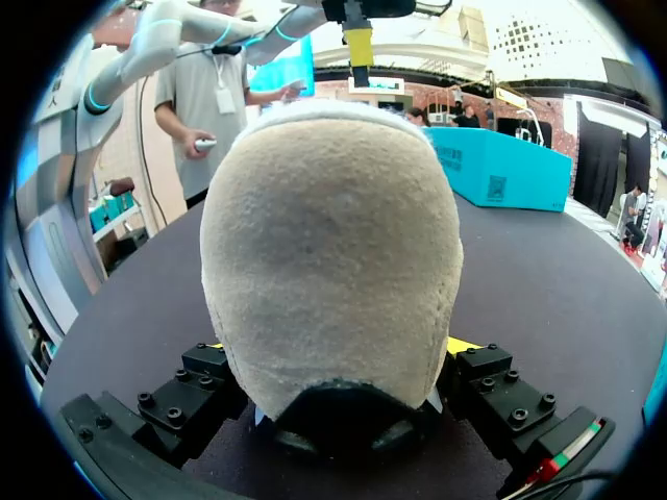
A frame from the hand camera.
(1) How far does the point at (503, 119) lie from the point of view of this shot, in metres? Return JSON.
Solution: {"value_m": 3.849}
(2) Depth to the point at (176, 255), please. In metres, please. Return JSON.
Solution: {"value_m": 0.246}
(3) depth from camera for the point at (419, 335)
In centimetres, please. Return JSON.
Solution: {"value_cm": 5.0}
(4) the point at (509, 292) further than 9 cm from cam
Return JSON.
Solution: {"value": true}
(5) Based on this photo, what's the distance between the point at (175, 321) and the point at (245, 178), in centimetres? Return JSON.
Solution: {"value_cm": 17.9}
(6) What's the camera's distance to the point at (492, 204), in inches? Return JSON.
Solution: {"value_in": 13.0}
